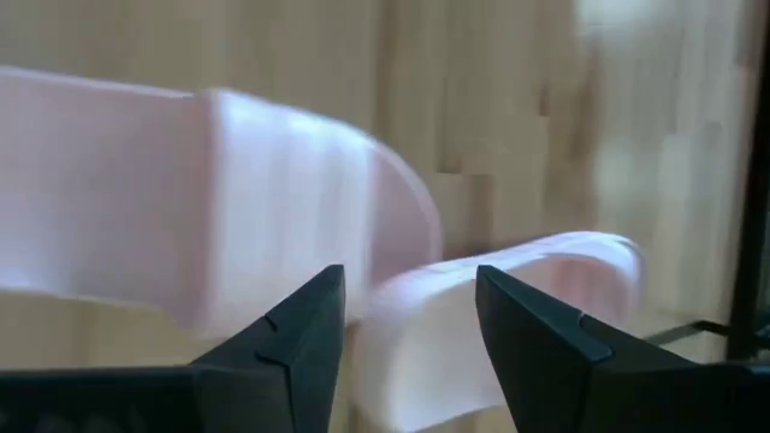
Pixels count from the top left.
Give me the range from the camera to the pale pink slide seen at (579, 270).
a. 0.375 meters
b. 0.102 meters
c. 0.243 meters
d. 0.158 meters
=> c
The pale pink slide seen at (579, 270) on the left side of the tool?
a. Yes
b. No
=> b
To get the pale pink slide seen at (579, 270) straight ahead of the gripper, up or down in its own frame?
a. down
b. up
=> a
